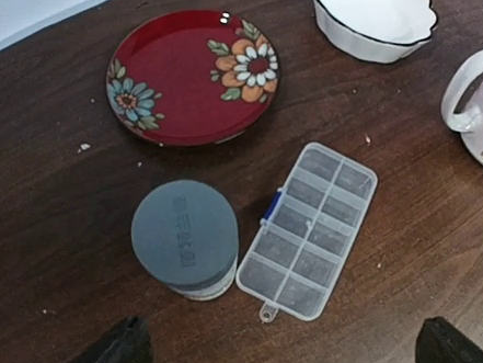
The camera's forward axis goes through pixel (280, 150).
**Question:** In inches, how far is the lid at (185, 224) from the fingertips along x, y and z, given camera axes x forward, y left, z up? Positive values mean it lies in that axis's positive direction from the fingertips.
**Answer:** 2.9, 1.8, 0.7

